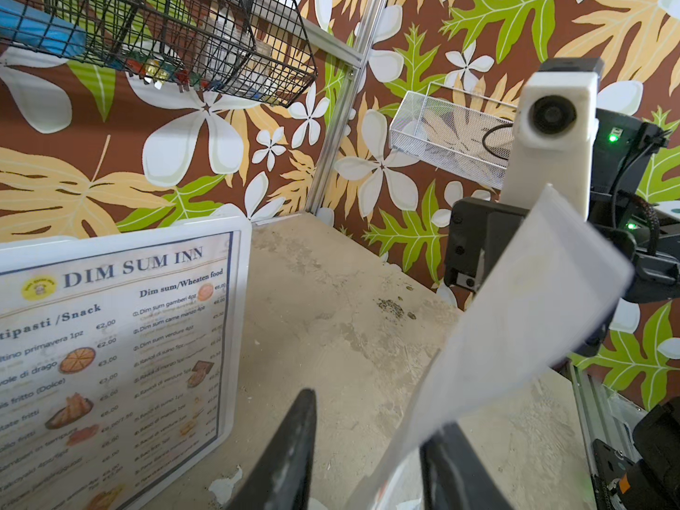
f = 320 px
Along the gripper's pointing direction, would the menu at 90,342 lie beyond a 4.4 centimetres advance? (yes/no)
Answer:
yes
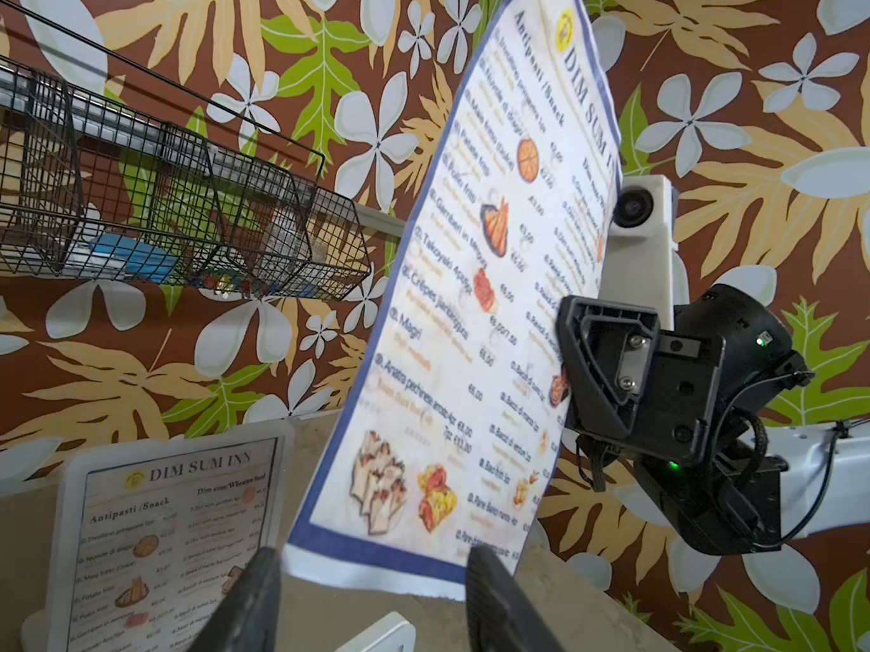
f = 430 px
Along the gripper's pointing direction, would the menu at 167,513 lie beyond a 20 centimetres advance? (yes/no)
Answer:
no
